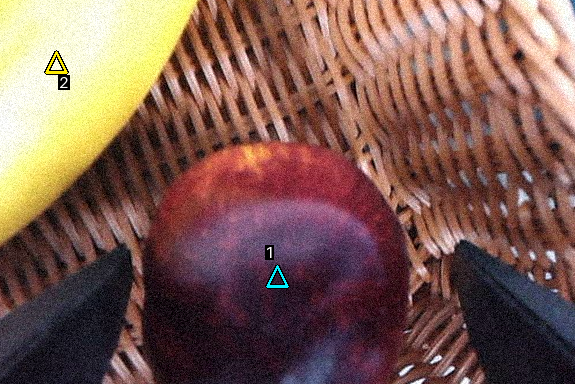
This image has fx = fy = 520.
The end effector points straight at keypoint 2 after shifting 4.7 centimetres left and 4.8 centimetres up.
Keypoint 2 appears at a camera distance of 10.1 centimetres.
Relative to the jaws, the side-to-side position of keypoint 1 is 0.4 centimetres left.
